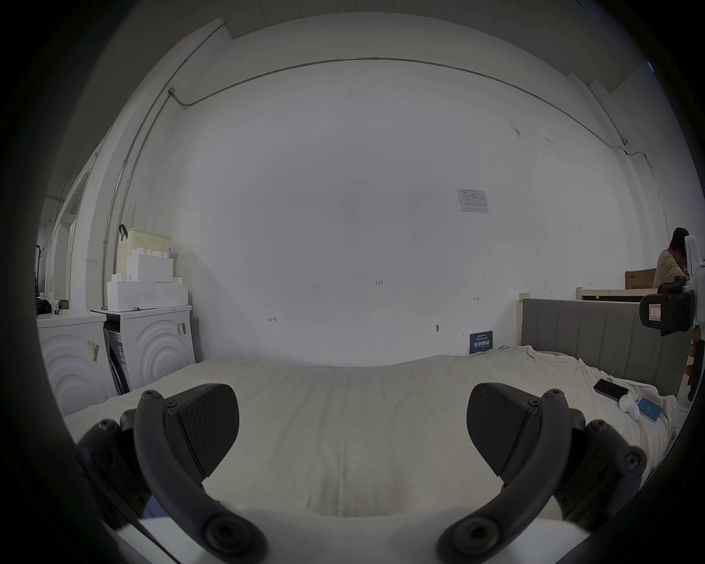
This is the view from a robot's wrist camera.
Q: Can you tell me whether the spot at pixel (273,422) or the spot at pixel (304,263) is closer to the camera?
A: The spot at pixel (273,422)
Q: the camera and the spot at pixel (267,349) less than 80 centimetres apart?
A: No
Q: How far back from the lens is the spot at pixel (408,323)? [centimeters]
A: 115.4 centimetres
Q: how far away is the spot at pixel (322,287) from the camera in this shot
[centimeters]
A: 118.5 centimetres
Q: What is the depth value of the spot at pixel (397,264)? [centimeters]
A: 117.2 centimetres
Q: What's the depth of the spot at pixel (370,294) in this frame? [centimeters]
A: 117.1 centimetres
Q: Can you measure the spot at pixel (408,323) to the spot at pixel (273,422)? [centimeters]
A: 86.7 centimetres
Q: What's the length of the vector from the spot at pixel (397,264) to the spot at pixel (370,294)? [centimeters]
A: 23.1 centimetres
